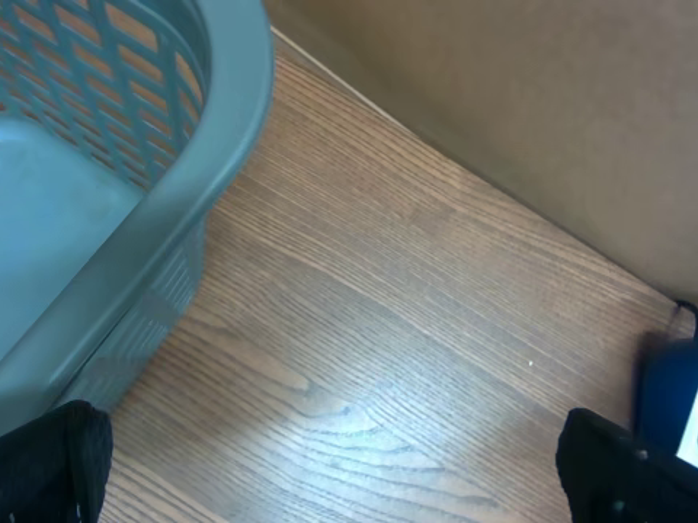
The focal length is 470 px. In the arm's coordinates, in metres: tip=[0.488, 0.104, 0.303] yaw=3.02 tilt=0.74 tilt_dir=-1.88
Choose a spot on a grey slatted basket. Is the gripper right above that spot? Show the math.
Grey slatted basket: pixel (77, 45)
Going straight down, the gripper lands at: (266, 402)
Error right in the picture ≈ -0.115 m
Error up in the picture ≈ 0.183 m
Picture right, in the arm's axes = (cos(yaw), sin(yaw)) = (cos(3.02), sin(3.02)) = (-0.993, 0.121)
Picture up, in the arm's axes = (-sin(yaw), cos(yaw)) = (-0.121, -0.993)
Move = error right × picture right + error up × picture up = -0.115 × (-0.993, 0.121) + 0.183 × (-0.121, -0.993) = (0.092, -0.196) m
Goal = tip + move = (0.488, 0.104) + (0.092, -0.196) = (0.580, -0.092) m
Length of the move = √(0.092² + (-0.196)²) = 0.217 m
Lined up (within 0.02 m)? 0.217 ≥ 0.02, so no
